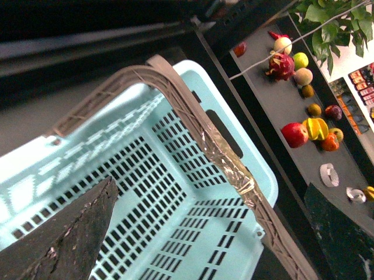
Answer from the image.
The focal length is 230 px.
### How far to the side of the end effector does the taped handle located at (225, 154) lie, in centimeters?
Right by 2.0 cm

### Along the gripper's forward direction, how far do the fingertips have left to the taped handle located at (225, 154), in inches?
2.9 in

